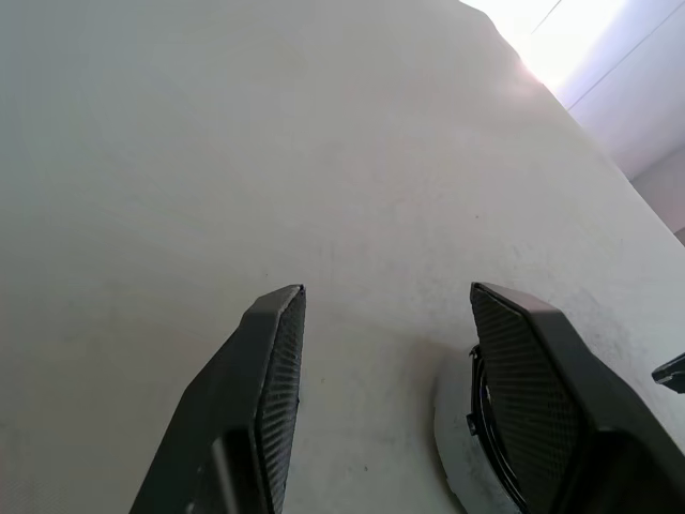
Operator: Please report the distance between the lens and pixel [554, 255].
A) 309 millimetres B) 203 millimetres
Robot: A
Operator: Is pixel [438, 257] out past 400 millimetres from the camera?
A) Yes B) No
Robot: B
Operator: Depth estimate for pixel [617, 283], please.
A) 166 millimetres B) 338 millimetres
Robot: B
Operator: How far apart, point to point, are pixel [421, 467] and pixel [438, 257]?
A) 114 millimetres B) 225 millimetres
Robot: A
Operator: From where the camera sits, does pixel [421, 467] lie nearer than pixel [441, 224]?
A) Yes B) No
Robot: A
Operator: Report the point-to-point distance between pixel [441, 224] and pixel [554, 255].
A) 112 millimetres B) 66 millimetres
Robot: A
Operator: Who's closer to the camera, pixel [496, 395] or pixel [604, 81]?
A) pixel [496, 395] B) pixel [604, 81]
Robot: A
